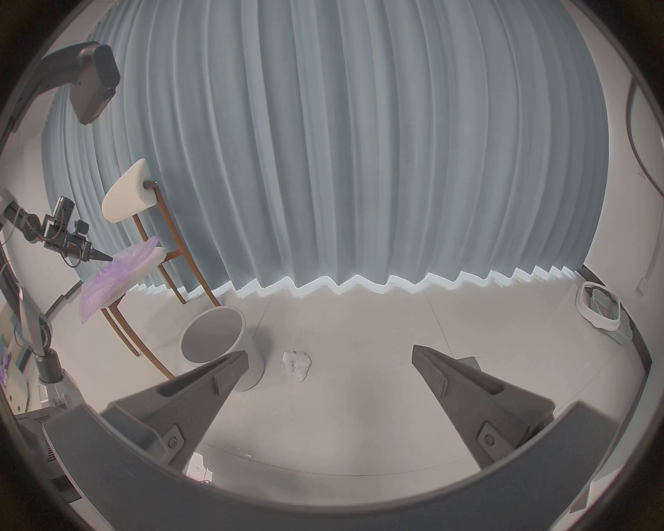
Q: Quick one: depth of the surface at [262, 409]?
1) 457 mm
2) 913 mm
A: 1) 457 mm
Q: Estimate the true distance between the surface at [262, 409] and the surface at [412, 192].
1) 948 mm
2) 572 mm
A: 1) 948 mm
Q: Say how much deeper the surface at [271, 237] sits than the surface at [442, 325].
1) 383 mm
2) 191 mm
A: 2) 191 mm
Q: What is the distance between the camera and the surface at [412, 192]?
1) 659 mm
2) 401 mm
A: 1) 659 mm
